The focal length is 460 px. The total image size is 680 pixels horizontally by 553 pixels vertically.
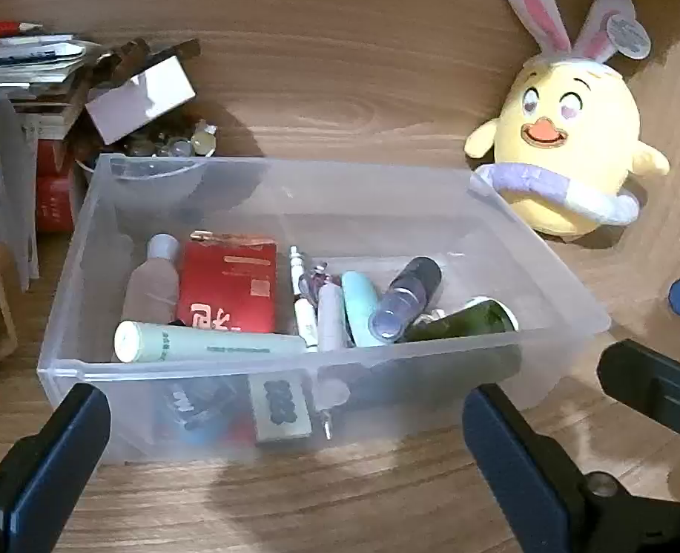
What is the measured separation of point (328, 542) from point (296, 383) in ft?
0.255

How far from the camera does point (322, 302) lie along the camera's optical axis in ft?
0.854

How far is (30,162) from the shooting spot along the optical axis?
0.224m

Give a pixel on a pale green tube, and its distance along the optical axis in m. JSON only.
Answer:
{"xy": [205, 342], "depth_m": 0.177}

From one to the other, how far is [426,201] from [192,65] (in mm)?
219

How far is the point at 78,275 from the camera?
0.521 feet

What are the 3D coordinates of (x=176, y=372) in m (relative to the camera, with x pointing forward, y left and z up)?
(0.139, 0.052, -0.032)

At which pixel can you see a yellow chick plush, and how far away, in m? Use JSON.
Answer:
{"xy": [569, 139], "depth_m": 0.353}

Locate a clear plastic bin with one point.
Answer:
(546, 257)

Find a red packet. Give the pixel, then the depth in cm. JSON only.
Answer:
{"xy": [228, 287], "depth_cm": 24.8}

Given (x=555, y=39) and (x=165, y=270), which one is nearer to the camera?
(x=165, y=270)

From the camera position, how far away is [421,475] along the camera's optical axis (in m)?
0.207

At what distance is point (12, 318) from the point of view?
0.506 feet

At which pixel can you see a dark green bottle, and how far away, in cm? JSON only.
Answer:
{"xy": [466, 321], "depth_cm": 22.2}

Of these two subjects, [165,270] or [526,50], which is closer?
[165,270]

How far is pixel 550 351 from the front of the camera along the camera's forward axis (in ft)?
0.673

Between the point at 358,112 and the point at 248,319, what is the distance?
258 mm

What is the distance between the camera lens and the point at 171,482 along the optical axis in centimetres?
17.7

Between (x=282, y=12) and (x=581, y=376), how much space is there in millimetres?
363

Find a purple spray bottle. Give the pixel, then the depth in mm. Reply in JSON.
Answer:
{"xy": [406, 294], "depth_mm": 252}

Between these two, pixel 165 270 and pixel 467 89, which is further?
pixel 467 89

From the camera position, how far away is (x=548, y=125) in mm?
366

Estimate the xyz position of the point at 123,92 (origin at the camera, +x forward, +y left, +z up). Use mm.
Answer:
(263, 143, 124)
